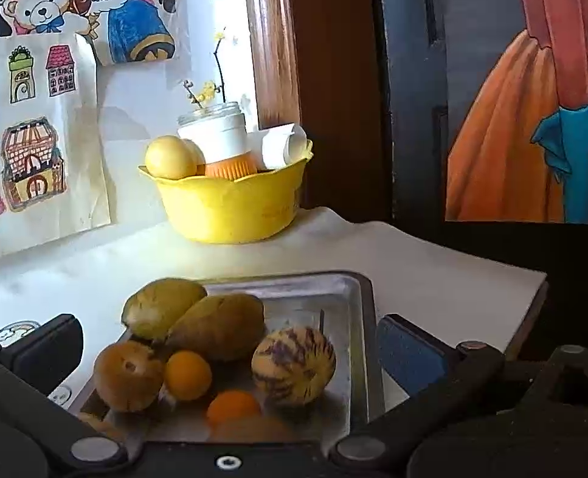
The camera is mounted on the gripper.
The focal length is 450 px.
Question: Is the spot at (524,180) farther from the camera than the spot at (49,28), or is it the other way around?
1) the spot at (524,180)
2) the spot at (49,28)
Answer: 1

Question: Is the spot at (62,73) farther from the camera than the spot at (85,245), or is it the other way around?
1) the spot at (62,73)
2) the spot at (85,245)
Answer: 2

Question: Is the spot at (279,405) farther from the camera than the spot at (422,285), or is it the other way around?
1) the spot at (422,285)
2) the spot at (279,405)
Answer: 1

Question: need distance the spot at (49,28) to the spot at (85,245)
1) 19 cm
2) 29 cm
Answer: 2

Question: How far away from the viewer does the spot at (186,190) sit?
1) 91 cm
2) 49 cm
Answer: 2

